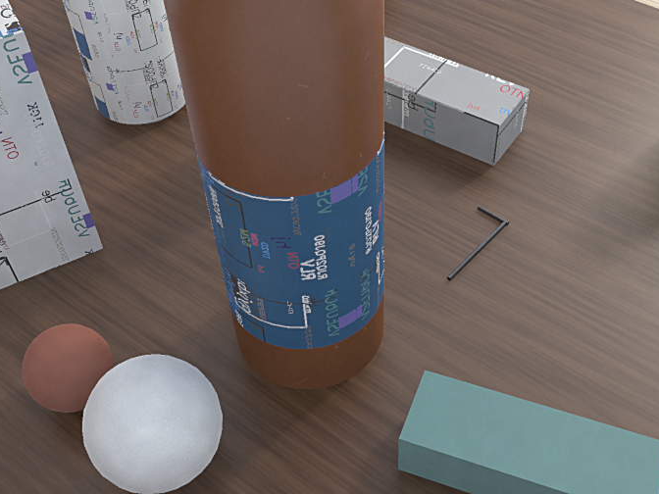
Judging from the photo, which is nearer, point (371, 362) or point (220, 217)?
point (220, 217)

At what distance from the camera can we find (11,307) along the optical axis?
1.789 ft

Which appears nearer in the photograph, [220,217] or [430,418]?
[220,217]

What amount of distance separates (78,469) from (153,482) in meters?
0.069

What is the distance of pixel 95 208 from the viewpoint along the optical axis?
1.962 ft

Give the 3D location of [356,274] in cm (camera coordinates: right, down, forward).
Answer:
(1.3, 1.4, 43.7)

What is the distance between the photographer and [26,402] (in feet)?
1.640

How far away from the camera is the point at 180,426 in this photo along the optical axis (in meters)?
0.419

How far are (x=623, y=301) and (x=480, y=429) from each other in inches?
5.75

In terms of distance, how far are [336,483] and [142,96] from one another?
31.5 cm

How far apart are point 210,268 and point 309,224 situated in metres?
0.179

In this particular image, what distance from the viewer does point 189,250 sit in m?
0.569

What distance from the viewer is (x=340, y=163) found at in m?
0.374

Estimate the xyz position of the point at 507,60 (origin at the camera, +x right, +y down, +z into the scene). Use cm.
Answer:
(13.8, -14.5, 68.3)

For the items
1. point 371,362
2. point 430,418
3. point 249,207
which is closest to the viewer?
point 249,207

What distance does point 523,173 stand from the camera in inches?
23.65

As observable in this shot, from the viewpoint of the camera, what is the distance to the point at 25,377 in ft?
1.542
